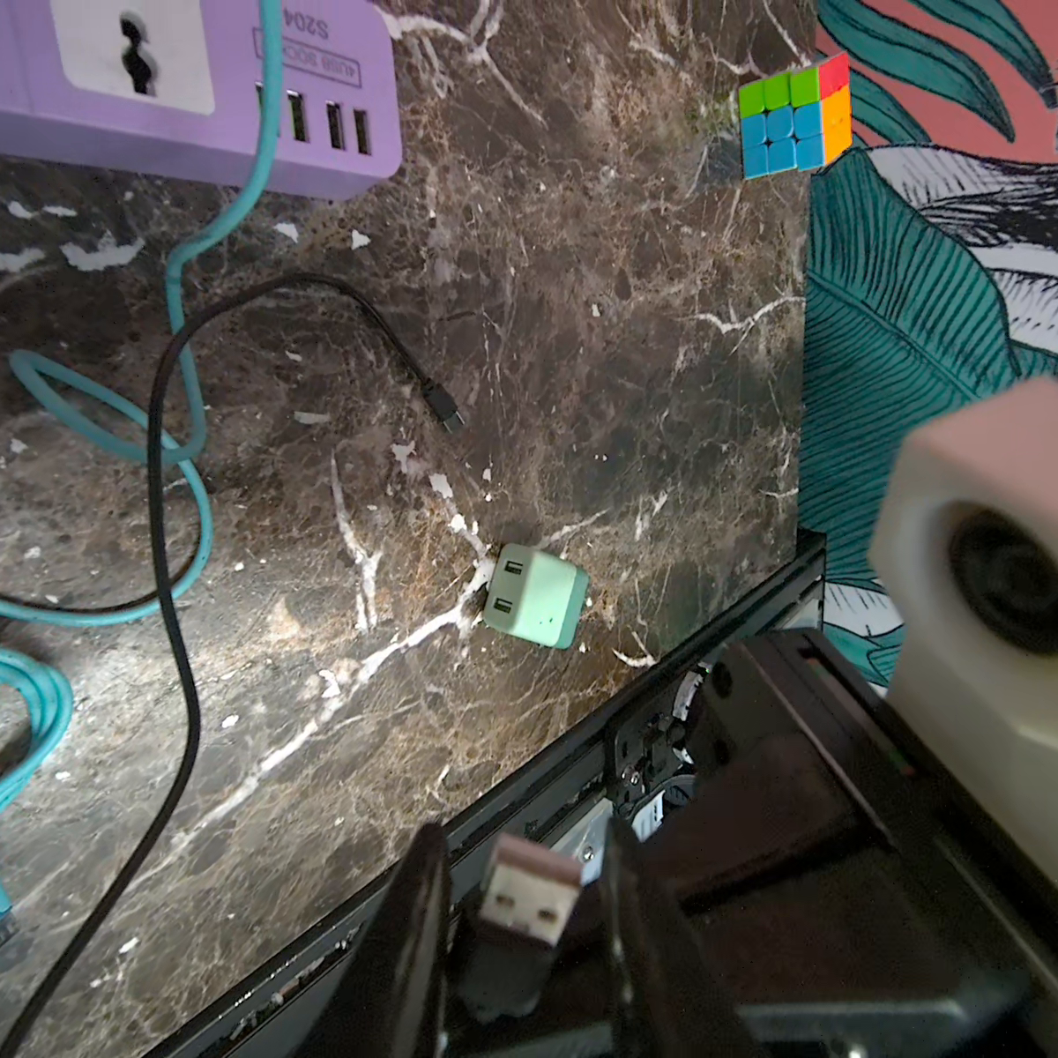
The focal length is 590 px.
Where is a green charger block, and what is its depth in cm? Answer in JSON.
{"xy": [538, 602], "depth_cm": 28.5}
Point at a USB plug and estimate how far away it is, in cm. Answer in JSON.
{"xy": [528, 895], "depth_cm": 8.4}
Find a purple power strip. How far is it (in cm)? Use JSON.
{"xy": [55, 120], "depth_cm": 13.6}
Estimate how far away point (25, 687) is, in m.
0.158
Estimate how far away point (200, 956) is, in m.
0.214
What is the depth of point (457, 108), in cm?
25.0
